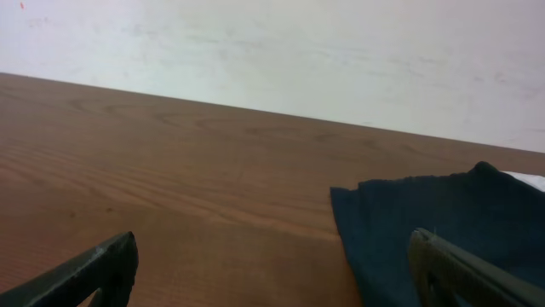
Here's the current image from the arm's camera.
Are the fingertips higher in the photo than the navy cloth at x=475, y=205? no
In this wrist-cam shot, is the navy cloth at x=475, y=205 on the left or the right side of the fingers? right
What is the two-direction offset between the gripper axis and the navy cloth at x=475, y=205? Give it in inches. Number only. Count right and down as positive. [11, 6]
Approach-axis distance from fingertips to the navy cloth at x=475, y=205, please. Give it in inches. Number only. 9
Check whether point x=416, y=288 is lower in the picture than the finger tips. yes
